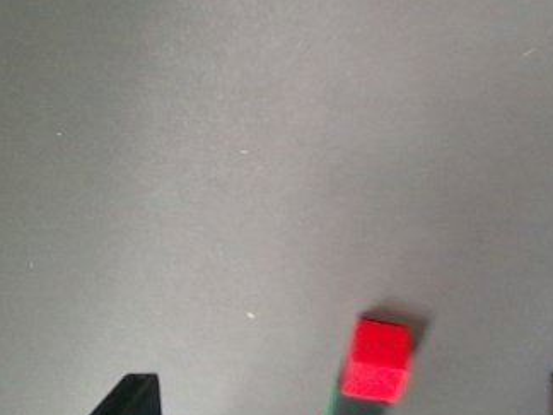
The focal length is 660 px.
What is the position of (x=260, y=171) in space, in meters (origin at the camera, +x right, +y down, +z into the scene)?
(-0.008, -0.020, 0.375)

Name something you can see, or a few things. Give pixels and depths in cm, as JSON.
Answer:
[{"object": "red cube", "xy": [381, 361], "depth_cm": 39.8}]

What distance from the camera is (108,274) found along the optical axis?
0.449m

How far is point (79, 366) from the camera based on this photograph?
0.516 m

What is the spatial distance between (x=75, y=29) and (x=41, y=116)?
0.061 meters

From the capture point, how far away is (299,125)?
0.351m

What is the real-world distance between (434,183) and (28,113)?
22.7 centimetres

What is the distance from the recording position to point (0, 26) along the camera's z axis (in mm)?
357

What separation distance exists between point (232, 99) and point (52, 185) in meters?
0.132

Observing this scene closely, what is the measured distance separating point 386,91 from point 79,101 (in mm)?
166

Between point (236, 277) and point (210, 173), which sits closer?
point (210, 173)

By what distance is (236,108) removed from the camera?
35.3 centimetres

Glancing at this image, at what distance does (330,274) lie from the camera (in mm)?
409

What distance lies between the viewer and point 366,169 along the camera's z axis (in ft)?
1.175

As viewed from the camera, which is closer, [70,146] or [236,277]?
[70,146]

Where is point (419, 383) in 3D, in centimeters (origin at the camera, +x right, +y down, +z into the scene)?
(9.8, 12.0, 44.9)

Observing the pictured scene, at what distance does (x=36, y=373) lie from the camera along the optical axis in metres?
0.528

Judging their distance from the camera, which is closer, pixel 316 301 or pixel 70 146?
pixel 70 146
